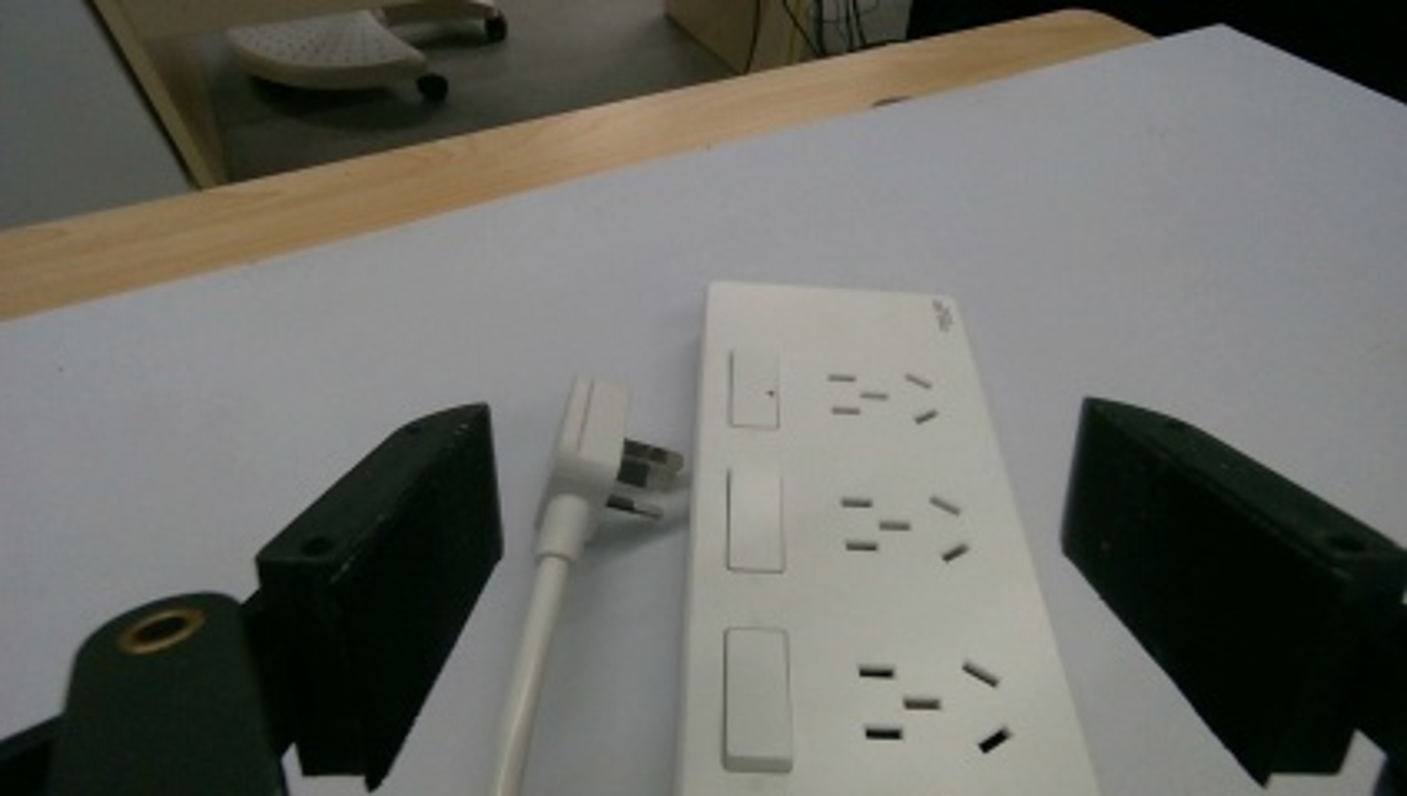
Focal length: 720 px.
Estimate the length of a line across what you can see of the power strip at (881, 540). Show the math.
Real span: about 8.4 cm
Opposite edges: (691, 540), (1023, 540)
Apparent span = 1023 - 691 = 332 px
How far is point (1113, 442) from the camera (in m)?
0.092
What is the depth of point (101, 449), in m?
0.214
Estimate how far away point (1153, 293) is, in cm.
28.9
